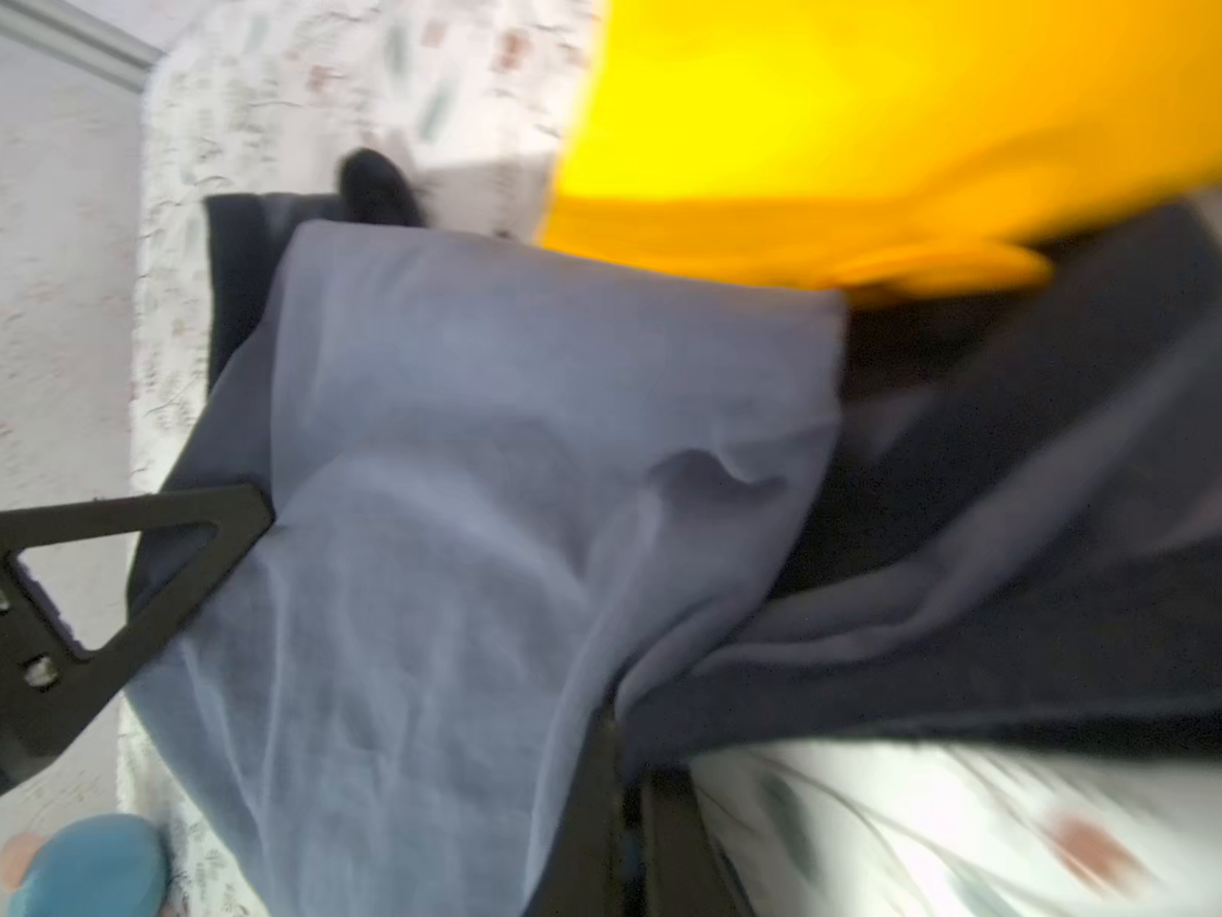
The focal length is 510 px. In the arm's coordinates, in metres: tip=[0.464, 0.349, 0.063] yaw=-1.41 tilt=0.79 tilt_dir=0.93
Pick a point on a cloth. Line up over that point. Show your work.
Cloth: at (799, 144)
Spot straight below the gripper: (729, 678)
Gap right in the picture ≈ 0.024 m
Gap up in the picture ≈ 0.112 m
Picture right, in the arm's axes = (cos(yaw), sin(yaw)) = (cos(-1.41), sin(-1.41)) = (0.160, -0.987)
Picture up, in the arm's axes = (-sin(yaw), cos(yaw)) = (0.987, 0.160)
Move = gap right * picture right + gap up * picture up = 0.024 * (0.160, -0.987) + 0.112 * (0.987, 0.160) = (0.114, -0.006) m
Target = tip + move = (0.464, 0.349) + (0.114, -0.006) = (0.578, 0.343) m
Distance to move = sqrt(0.114^2 + (-0.006)^2) = 0.114 m
Lined up before the move (within 0.02 m)? 0.114 >= 0.02, so no
